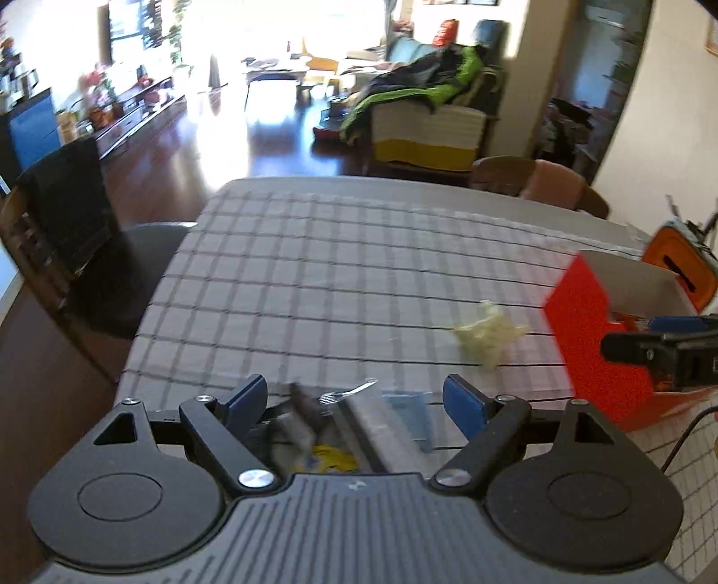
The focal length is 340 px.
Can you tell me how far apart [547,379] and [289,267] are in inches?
13.64

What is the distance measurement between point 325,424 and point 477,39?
8.134ft

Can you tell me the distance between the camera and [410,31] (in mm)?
3329

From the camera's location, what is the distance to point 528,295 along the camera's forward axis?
438 mm

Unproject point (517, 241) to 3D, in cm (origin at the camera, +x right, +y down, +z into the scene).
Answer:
(27.6, -9.8, 52.5)

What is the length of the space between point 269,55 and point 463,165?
283.4 centimetres

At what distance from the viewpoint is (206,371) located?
0.308 metres

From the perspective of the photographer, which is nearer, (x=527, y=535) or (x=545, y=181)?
(x=527, y=535)

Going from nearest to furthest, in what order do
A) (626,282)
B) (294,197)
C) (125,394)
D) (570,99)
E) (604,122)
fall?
(125,394) → (626,282) → (294,197) → (604,122) → (570,99)

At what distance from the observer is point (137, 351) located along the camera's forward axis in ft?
1.013

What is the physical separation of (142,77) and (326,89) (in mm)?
2168

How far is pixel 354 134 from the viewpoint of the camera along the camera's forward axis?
6.156ft

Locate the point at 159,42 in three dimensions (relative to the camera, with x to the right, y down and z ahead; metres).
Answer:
(-2.257, -2.942, 2.511)

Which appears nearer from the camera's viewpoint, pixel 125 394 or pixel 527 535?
pixel 527 535

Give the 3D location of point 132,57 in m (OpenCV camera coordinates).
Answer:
(-2.243, -2.421, 2.133)

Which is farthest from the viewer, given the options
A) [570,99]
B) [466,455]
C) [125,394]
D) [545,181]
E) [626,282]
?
[570,99]

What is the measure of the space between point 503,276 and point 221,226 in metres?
0.421

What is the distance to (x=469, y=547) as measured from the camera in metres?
0.040

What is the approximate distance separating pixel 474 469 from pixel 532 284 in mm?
466

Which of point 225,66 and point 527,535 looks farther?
point 225,66

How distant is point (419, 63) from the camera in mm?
1809

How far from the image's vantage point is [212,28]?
2863mm

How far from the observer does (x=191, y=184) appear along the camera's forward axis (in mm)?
2008
